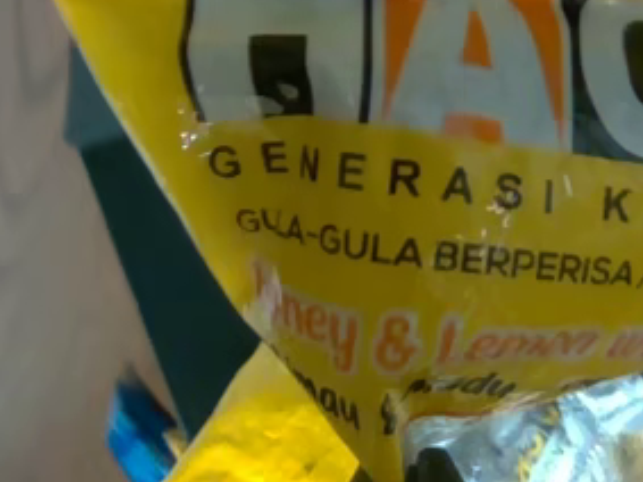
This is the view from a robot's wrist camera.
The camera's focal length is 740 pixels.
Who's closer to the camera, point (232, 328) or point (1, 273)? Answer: point (232, 328)
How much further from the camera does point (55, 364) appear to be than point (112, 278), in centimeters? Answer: about 10.4 centimeters
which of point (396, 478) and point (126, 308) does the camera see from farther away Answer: point (126, 308)
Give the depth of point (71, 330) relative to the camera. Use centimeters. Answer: about 58.9 centimeters
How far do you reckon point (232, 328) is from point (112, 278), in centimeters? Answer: about 16.1 centimeters
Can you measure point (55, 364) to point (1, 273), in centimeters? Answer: about 8.7 centimeters
